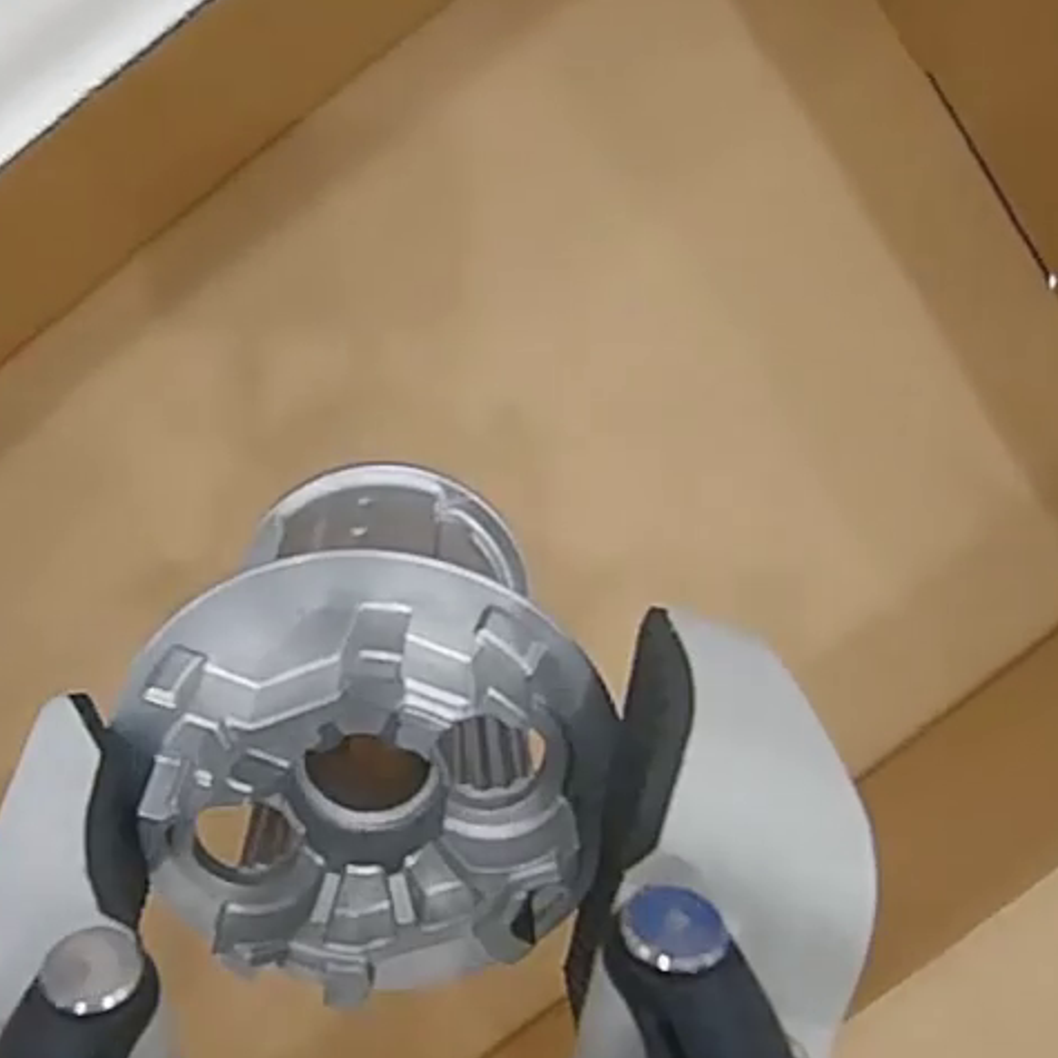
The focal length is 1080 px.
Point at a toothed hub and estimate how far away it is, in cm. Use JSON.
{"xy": [384, 736], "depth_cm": 10.7}
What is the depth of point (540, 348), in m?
0.247
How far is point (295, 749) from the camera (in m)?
0.106
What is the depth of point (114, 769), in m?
0.108
